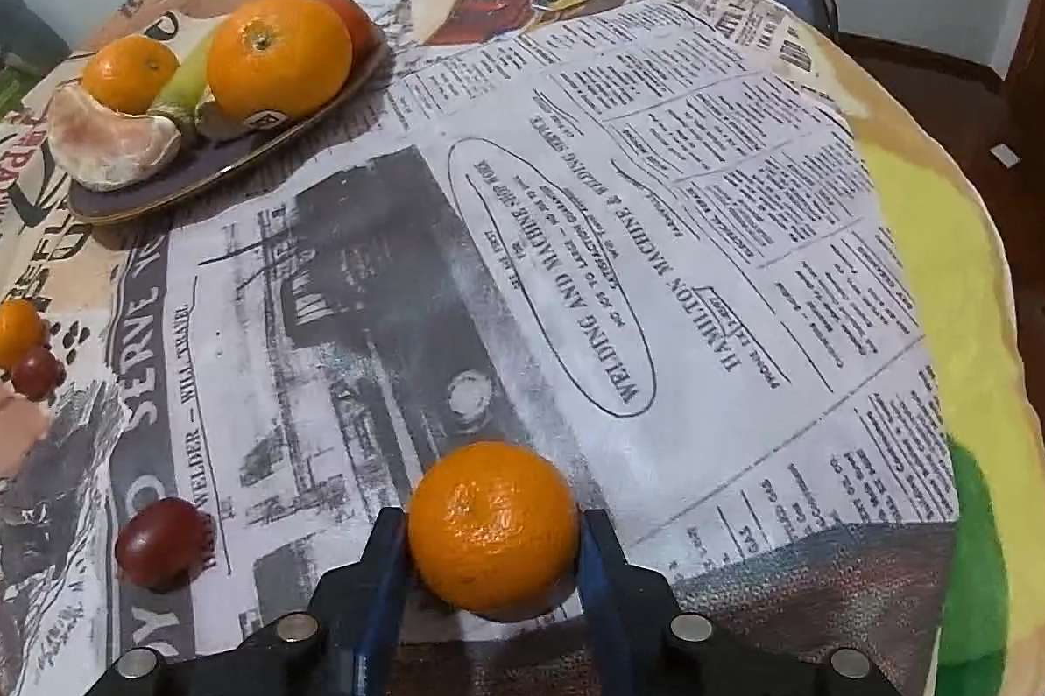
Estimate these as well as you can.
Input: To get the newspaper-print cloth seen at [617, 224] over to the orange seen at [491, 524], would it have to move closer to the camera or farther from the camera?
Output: closer
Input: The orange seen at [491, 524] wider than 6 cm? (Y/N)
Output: N
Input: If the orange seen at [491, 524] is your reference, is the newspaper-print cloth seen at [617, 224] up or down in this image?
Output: up
